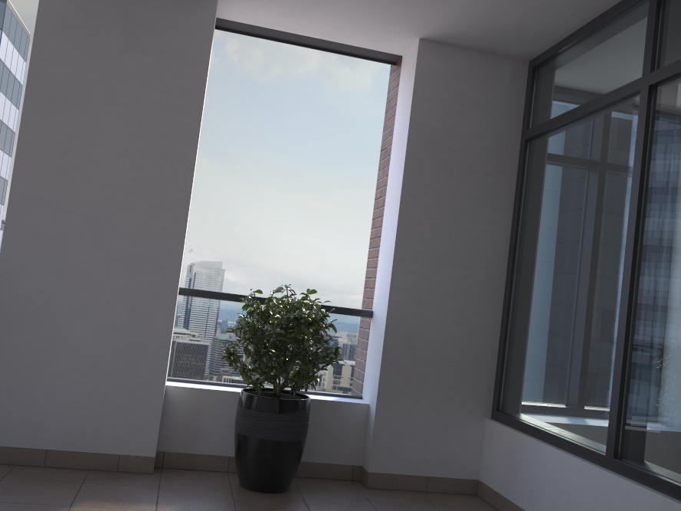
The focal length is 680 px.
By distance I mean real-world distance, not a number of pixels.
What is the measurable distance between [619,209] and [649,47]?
0.80 meters

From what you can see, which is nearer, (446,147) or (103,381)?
(103,381)

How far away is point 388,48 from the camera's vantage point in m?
4.68

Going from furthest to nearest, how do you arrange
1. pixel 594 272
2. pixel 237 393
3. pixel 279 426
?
pixel 237 393
pixel 279 426
pixel 594 272

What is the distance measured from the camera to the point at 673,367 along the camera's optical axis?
2905 millimetres

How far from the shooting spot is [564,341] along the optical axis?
12.3 feet

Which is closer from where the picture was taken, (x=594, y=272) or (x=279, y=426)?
(x=594, y=272)

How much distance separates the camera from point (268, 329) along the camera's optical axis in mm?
3939

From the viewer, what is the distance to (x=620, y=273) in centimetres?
335

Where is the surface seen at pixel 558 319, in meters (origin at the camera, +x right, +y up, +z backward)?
(1.23, -0.36, -3.86)

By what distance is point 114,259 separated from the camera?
3966 mm

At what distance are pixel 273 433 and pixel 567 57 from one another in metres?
2.85

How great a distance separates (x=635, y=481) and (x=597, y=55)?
2.29 meters

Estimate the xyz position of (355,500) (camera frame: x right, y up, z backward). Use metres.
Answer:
(0.08, -1.42, -3.93)

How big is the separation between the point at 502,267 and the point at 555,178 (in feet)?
2.33

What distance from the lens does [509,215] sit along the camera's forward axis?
4.53m

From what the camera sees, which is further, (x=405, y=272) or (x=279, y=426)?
(x=405, y=272)

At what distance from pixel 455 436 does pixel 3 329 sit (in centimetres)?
280

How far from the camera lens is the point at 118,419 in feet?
12.9

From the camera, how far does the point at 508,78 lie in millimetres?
4569

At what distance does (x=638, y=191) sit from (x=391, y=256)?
1608 millimetres

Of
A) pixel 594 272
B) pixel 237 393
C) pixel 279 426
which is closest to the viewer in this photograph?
pixel 594 272

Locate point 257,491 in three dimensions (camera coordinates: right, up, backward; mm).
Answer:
(-471, -1344, -3854)
